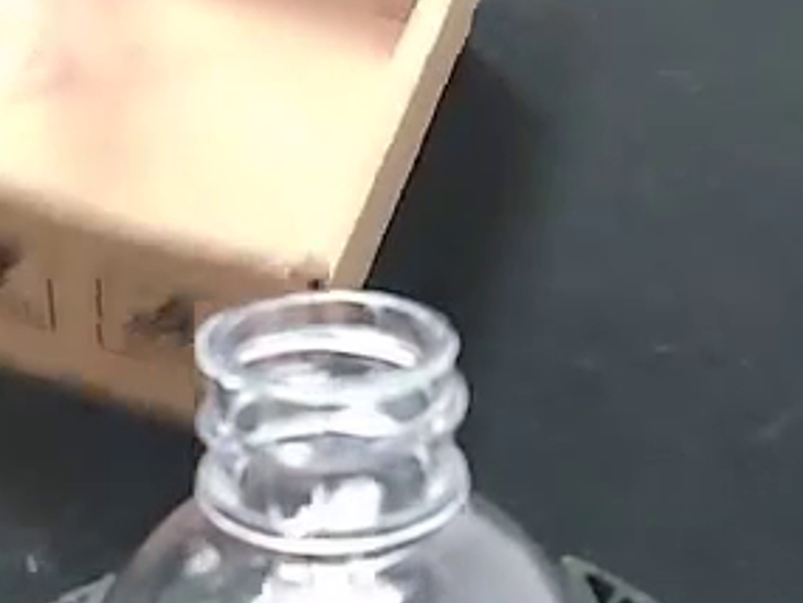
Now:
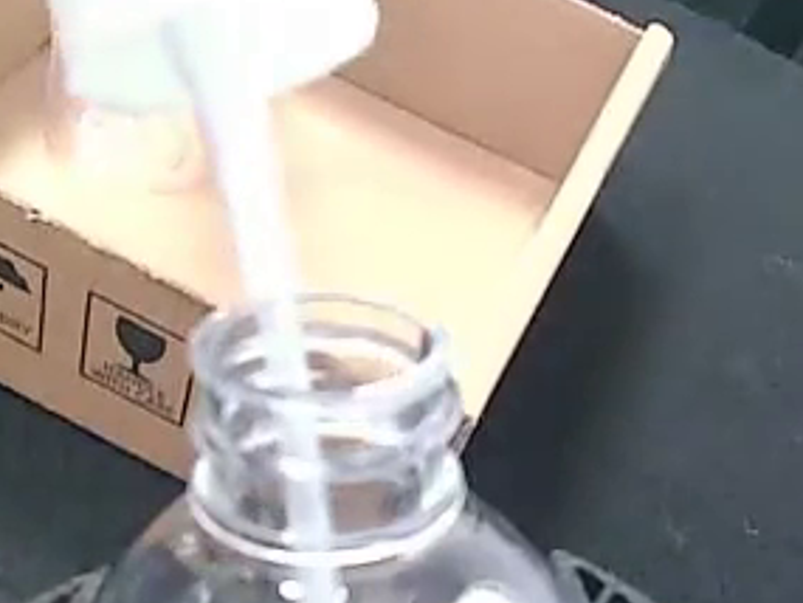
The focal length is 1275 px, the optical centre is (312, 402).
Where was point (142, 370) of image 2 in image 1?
[5, 289]
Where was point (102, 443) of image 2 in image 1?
out of view
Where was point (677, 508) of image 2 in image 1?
[581, 338]
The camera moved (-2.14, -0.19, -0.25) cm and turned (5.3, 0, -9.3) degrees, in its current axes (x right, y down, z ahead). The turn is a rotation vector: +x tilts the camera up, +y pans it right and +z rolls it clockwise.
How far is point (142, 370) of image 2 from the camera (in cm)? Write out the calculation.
Match in image 1: (5, 289)
Lens distortion: small
Without the rotation = (5, 289) rotated by (-5.3, 0, 9.3) degrees = (19, 359)
Shift in x = 19 - 142 = -123 px
Pixels from centre = 19 - 312 = -293 px
Depth = (focal length * move right - pixels from centre * move ahead) / shift = (1275 * (-2.14) - (-293) * (-0.25)) / (-123) = (-2728.5 - 73.25) / (-123) = -2801.75 / (-123) = 22.8 cm
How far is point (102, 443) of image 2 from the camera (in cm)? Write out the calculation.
Match in image 1: out of view, so can't triangulate
Estimated depth ≈ 25.0 cm
